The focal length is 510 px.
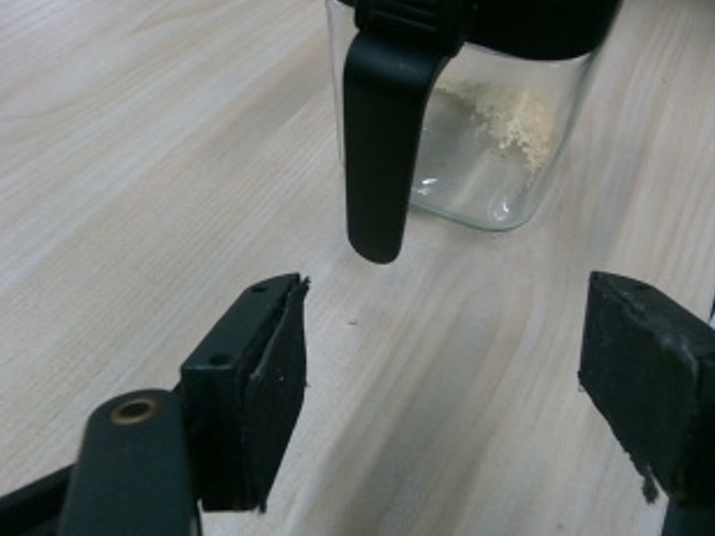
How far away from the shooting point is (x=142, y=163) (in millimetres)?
191

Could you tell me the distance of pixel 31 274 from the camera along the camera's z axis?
165 mm

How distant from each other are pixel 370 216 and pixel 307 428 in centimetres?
5.8

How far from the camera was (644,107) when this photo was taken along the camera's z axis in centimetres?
20.2

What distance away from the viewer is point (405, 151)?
0.11 m

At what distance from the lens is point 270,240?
16.9cm

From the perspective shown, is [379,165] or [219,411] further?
[379,165]

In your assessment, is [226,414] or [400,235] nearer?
[226,414]

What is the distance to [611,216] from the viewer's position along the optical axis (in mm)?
169

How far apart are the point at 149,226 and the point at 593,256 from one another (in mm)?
147

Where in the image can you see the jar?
(484, 121)

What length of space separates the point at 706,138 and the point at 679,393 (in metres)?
0.17

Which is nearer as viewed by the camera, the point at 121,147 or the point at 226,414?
the point at 226,414

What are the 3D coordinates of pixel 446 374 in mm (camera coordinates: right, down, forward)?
(25, 30, 140)

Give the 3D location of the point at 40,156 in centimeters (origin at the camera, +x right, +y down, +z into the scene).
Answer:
(-11.5, -4.1, 19.5)

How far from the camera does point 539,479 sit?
0.12 m

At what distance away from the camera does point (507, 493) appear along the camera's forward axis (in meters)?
0.12

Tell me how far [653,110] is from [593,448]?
0.493 feet
